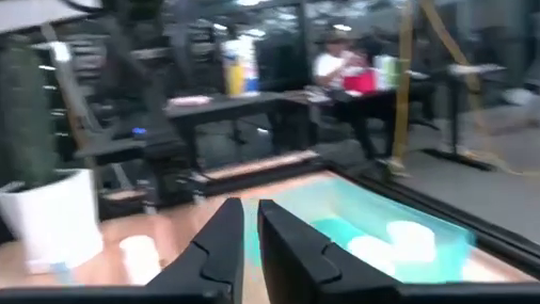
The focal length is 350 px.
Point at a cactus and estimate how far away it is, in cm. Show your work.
Position in the image: (29, 125)
Edges: (14, 36), (39, 185)
Apparent size = √((39 - 14)² + (185 - 36)²) = 151 px
True size ≈ 24.0 cm
Distance = focal length · true size / apparent size = 350 · 24.0 / 151 = 55.6 cm
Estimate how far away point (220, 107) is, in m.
1.249
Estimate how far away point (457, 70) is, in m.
2.791
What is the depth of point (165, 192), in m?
0.757
